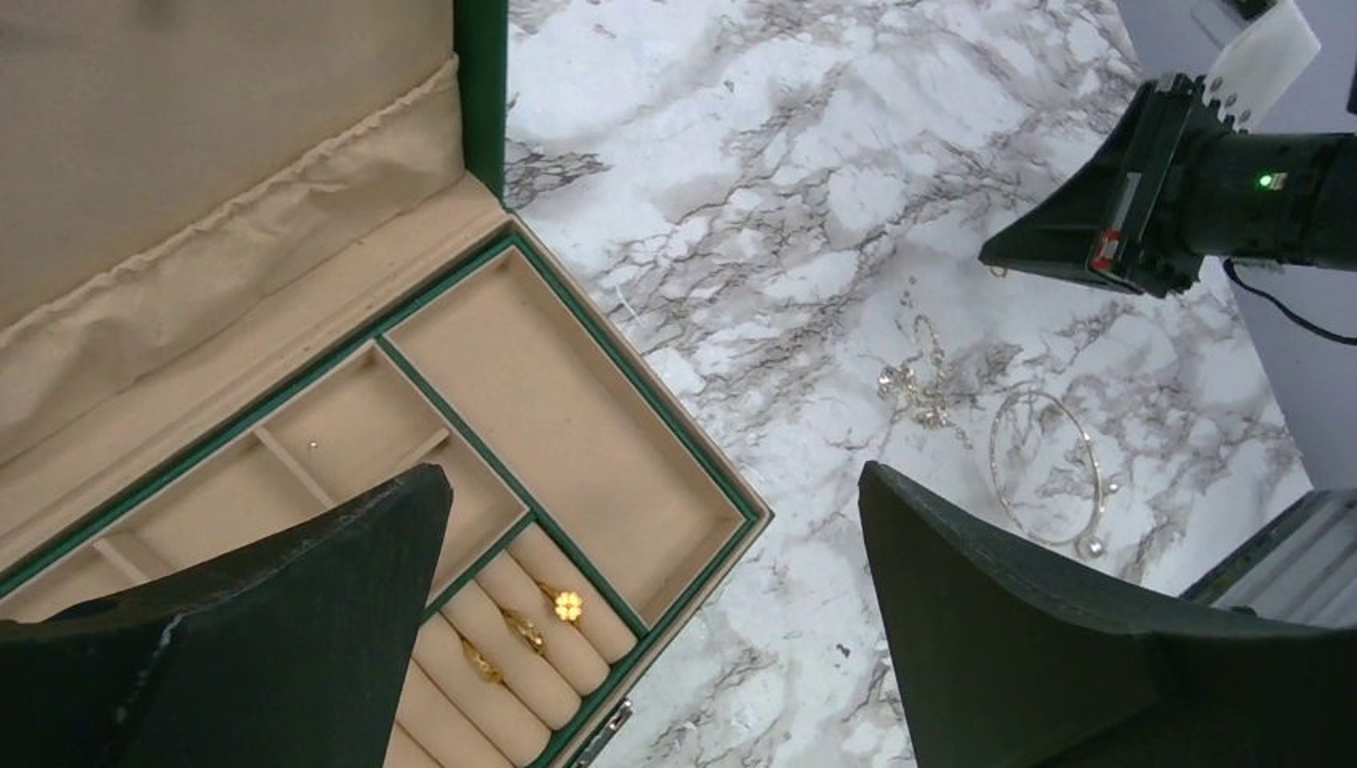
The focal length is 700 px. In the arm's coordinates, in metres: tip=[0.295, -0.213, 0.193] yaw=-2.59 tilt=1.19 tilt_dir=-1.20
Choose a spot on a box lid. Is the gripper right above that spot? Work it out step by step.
Box lid: at (192, 144)
Going straight down, the gripper lands at: (526, 525)
Offset right in the image ≈ -0.105 m
Offset up in the image ≈ 0.083 m
Image right, in the arm's axes = (cos(yaw), sin(yaw)) = (cos(-2.59), sin(-2.59)) = (-0.852, -0.524)
Image up, in the arm's axes = (-sin(yaw), cos(yaw)) = (0.524, -0.852)
Move = offset right × image right + offset up × image up = -0.105 × (-0.852, -0.524) + 0.083 × (0.524, -0.852) = (0.133, -0.016) m
New position = tip + move = (0.295, -0.213) + (0.133, -0.016) = (0.428, -0.229) m
Length of the move = √(0.133² + (-0.016)²) = 0.134 m
Lined up (within 0.02 m)? 0.134 ≥ 0.02, so no
